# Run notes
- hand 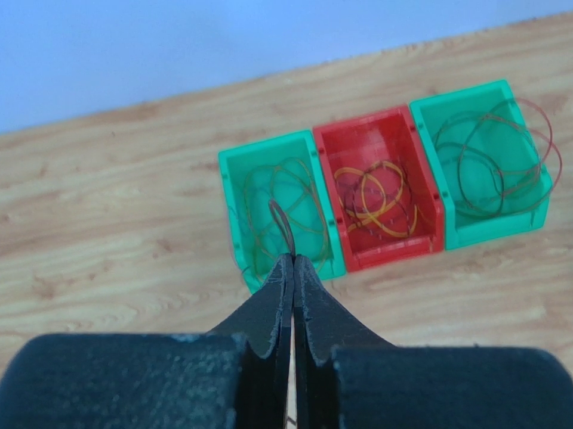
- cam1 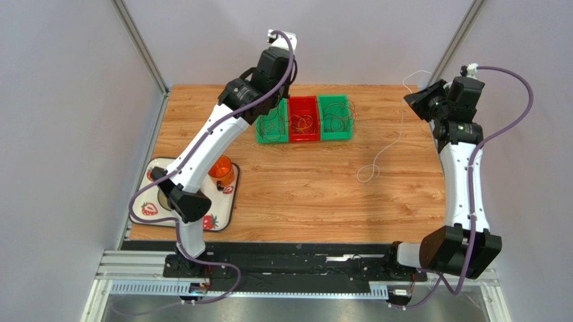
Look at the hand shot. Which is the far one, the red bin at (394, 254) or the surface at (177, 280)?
Probably the surface at (177, 280).
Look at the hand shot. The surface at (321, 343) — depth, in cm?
About 7.0 cm.
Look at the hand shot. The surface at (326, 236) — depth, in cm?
46.2 cm from the camera.
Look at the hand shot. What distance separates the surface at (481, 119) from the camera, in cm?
About 48.7 cm from the camera.
